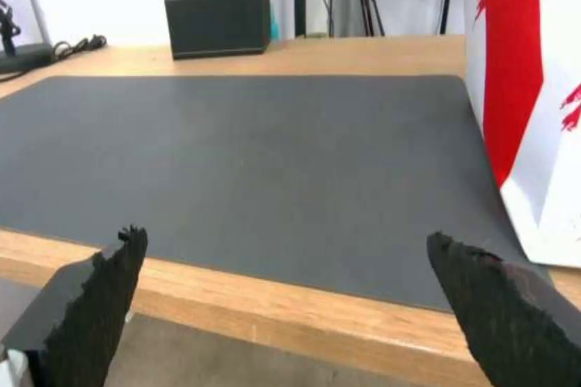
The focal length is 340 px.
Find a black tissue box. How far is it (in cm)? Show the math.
Location: (210, 21)
Edge pixels: (168, 25), (269, 18)
Size in pixels = √((269 - 168)² + (25 - 18)²) = 101 px
Real size ≈ 20.9 cm
Distance = focal length × real size / size in pixels = 340 × 20.9 / 101 = 70.4 cm
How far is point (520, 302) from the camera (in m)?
0.087
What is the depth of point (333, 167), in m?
0.378
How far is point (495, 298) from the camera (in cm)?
9.5
